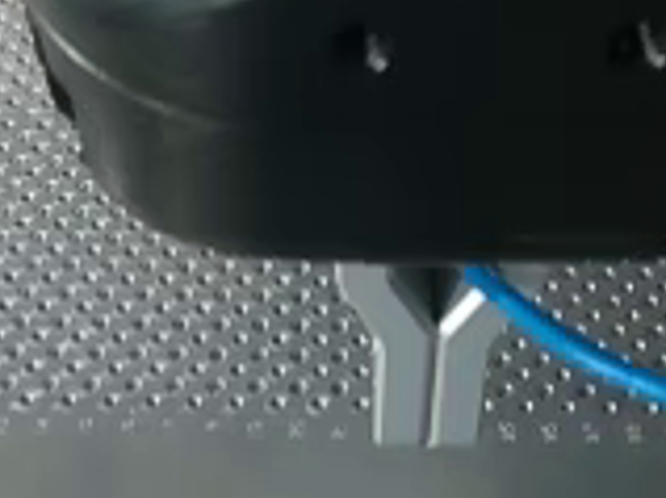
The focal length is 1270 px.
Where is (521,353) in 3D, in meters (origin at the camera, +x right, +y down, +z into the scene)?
(0.094, 0.052, 0.631)

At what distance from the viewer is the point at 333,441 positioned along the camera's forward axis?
0.59m

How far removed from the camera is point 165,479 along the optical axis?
1.875 feet

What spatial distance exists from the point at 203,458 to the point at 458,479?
0.12 meters

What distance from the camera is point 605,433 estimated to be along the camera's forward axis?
59.6 cm

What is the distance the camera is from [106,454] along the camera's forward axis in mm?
581

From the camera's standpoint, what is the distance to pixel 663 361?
0.63 meters

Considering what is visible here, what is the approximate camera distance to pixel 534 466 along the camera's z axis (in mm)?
582

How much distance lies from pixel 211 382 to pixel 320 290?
0.08 m

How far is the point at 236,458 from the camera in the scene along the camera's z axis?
22.85 inches

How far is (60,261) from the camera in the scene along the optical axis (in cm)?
66.7

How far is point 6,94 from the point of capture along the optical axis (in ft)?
2.50

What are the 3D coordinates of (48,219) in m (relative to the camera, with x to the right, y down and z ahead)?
(-0.153, -0.015, 0.689)

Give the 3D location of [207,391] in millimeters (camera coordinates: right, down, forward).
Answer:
(-61, 68, 608)
